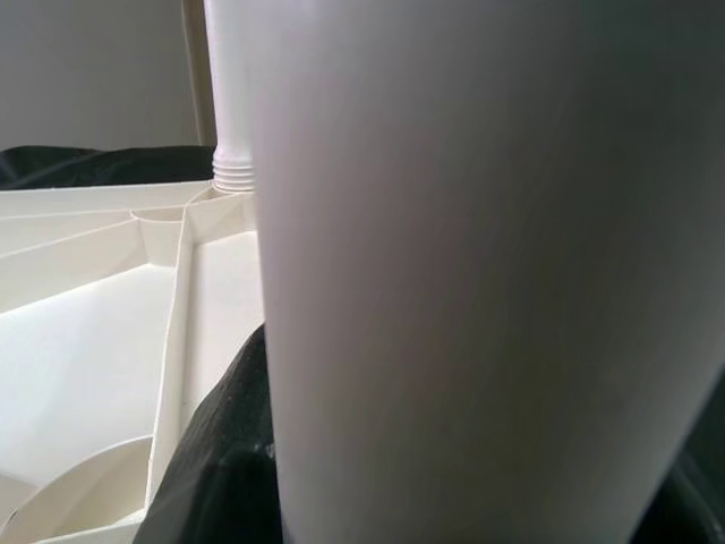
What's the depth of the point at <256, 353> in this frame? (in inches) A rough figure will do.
3 inches
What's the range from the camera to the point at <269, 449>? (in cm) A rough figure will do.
6 centimetres
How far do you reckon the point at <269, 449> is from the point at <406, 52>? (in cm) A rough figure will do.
5 centimetres
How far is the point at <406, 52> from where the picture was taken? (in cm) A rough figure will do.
4 centimetres
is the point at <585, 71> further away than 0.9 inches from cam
Yes
